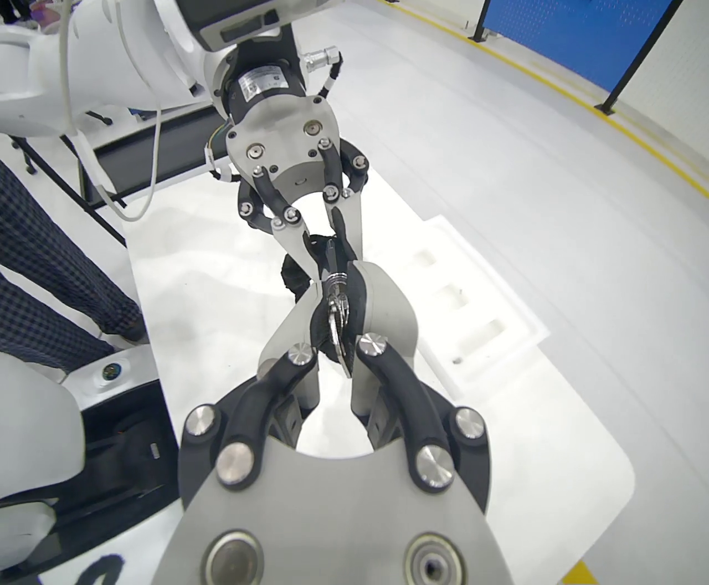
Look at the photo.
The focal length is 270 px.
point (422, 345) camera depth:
0.44 m.
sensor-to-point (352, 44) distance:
2.39 m.
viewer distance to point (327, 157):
0.17 m.
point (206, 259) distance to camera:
0.55 m.
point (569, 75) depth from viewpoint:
2.08 m.
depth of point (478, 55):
2.34 m.
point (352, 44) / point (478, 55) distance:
1.20 m.
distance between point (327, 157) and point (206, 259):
0.47 m.
